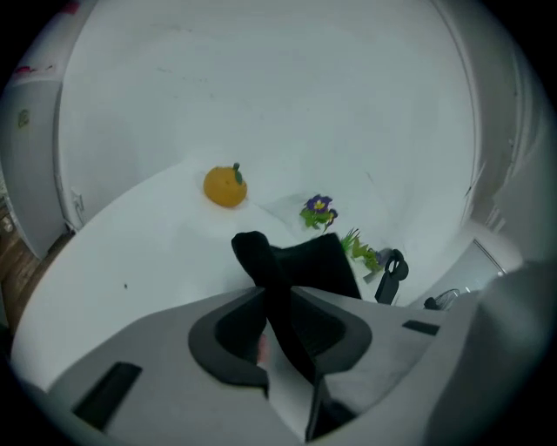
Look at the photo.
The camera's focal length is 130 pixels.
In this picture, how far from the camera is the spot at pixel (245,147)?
About 30.3 cm from the camera.
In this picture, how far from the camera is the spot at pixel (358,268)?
About 53.6 cm from the camera.
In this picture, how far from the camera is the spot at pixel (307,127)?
About 29.0 cm from the camera.
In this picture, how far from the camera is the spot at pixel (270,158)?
About 32.7 cm from the camera.
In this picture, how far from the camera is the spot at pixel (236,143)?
About 29.3 cm from the camera.
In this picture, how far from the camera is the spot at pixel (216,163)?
About 31.3 cm from the camera.
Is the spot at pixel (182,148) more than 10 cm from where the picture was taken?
yes
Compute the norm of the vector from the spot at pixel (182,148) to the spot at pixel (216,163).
Approximately 10.2 cm.
